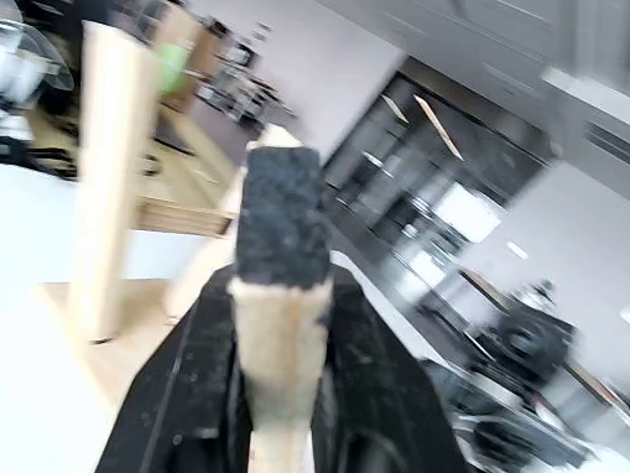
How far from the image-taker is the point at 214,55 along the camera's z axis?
1.255 meters

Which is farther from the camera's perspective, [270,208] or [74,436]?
[74,436]

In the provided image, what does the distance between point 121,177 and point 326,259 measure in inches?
8.29

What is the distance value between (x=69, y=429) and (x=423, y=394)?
0.933ft

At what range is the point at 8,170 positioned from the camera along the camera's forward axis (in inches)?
16.04

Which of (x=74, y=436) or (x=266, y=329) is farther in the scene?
(x=74, y=436)

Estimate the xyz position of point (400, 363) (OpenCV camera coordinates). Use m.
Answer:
(0.014, 0.021, 0.062)

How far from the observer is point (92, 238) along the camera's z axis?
9.39 inches

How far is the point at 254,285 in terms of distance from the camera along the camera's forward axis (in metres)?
0.052

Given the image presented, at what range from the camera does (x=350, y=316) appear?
67 millimetres

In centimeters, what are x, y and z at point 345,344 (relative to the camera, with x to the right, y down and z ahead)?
(0.5, 1.8, 6.2)

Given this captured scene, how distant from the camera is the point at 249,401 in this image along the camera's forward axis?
0.214 ft

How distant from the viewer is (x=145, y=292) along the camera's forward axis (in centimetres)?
36.8

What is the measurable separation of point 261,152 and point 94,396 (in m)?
0.282

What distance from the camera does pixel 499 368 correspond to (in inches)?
11.37

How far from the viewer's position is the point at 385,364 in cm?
6.1

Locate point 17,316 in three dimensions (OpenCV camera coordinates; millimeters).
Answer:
(-238, 64, 280)

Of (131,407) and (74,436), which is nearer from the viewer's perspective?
(131,407)

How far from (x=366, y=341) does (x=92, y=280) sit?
9.98 inches

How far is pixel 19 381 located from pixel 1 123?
1.154ft

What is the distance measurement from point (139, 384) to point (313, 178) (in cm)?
4.5
